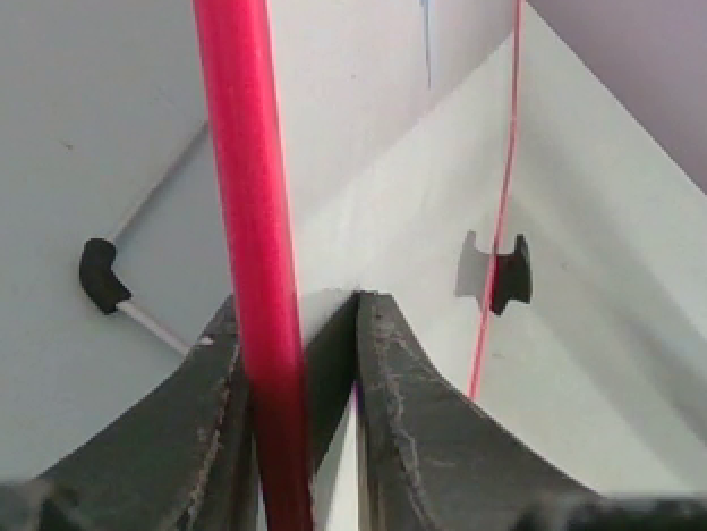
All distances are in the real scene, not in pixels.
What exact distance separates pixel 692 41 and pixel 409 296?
664 mm

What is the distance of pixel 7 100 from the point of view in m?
0.34

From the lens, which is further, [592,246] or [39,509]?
[592,246]

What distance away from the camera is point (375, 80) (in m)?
0.14

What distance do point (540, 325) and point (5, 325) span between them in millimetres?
281

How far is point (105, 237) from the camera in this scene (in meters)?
0.33

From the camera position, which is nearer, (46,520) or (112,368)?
(46,520)

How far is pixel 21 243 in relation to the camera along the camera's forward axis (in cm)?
30.6

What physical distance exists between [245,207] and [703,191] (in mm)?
780

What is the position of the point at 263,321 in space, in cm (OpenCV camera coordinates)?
(-1.0, 0.6, 10.5)

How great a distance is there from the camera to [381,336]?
0.12 m

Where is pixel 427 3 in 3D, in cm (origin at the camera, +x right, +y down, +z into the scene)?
(1.4, -4.9, 18.0)

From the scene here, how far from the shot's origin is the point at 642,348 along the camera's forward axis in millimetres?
543

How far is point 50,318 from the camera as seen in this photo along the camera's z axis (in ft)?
0.98

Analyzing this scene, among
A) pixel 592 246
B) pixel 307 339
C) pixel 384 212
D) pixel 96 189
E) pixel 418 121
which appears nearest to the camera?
pixel 307 339

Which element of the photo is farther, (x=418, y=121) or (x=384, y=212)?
(x=418, y=121)

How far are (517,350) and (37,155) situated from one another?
9.37 inches

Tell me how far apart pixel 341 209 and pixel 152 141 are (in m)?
0.26

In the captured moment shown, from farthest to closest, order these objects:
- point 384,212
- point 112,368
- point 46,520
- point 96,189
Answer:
point 96,189
point 112,368
point 384,212
point 46,520

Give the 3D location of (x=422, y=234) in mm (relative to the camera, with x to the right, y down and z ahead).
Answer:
(14, -6, 195)

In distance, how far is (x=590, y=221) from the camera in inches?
23.71

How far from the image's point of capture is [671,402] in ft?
1.73

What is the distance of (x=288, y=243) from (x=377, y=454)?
0.084ft
